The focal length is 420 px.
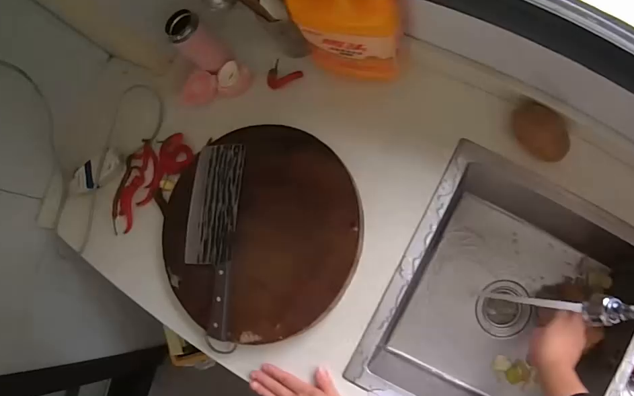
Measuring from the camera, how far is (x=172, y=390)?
4.648 feet

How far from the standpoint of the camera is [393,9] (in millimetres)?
489

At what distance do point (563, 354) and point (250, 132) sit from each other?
60.3 centimetres

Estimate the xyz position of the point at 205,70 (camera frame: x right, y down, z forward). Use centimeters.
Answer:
(-21.1, -23.8, 72.8)

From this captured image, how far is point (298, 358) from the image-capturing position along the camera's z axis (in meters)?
0.603

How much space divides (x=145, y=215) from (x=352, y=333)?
432mm

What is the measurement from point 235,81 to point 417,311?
54.1cm

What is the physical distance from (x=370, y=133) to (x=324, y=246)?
8.22 inches

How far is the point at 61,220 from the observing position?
77.1 centimetres

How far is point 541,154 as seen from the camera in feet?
1.802

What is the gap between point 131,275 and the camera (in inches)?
28.09

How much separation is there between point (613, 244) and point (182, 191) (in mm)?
804

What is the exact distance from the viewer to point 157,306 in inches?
27.27

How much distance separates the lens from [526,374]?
0.679 metres

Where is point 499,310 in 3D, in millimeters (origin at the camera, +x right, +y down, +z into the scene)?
(354, 216, 731)

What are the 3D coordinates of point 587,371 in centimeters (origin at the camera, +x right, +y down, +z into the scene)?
(48.2, 30.8, 58.0)

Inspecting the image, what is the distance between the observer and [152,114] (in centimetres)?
76.1
